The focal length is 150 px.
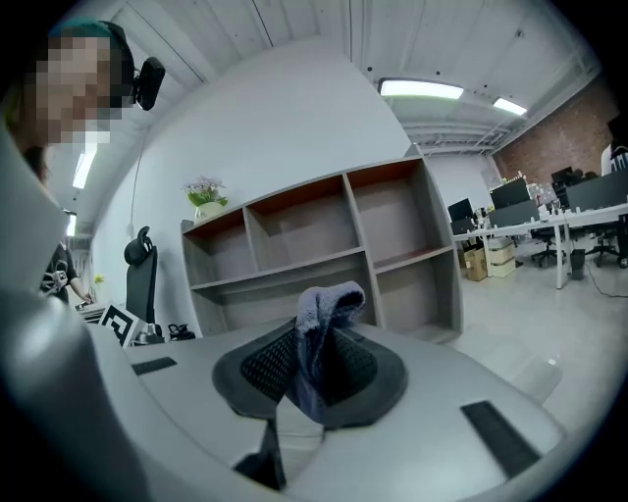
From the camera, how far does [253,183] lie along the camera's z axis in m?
0.553

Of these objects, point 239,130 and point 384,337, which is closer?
point 384,337

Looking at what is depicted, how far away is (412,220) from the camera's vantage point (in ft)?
1.553

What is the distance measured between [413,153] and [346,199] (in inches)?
10.72

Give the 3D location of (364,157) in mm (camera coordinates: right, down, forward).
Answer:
(188, -339, 500)

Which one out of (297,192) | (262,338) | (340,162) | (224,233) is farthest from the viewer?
(224,233)

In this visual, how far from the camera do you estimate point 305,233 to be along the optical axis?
1.727 ft

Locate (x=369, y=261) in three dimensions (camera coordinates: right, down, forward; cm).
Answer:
(13.8, 3.8, 36.2)

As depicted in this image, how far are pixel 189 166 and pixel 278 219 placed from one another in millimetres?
655

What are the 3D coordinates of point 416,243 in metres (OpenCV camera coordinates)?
(0.361, -0.010, 0.468)

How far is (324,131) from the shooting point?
0.524 metres

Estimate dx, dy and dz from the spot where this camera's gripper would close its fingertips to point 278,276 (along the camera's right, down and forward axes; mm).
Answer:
(-126, 54, 413)

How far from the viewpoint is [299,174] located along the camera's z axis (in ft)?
1.740

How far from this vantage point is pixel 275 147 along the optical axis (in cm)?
54.9

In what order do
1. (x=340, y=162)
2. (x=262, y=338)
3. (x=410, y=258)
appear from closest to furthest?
(x=262, y=338), (x=410, y=258), (x=340, y=162)

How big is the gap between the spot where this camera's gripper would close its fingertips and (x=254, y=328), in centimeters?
4.0

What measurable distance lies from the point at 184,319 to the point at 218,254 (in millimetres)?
452

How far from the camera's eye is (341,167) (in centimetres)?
51.0

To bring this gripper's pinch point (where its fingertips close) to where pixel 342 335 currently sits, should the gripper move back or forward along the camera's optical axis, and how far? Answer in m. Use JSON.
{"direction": "back", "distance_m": 0.027}

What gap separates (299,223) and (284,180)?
0.590 ft

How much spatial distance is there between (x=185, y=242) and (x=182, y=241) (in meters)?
0.016

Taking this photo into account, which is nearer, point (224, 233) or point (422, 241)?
point (422, 241)

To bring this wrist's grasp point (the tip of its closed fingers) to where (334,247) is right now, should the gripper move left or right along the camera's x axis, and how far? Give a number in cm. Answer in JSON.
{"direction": "right", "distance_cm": 7.3}

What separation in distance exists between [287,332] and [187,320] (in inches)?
35.25

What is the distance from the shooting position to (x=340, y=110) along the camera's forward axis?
51.8 cm

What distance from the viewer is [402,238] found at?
18.84 inches

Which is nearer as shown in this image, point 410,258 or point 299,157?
point 410,258
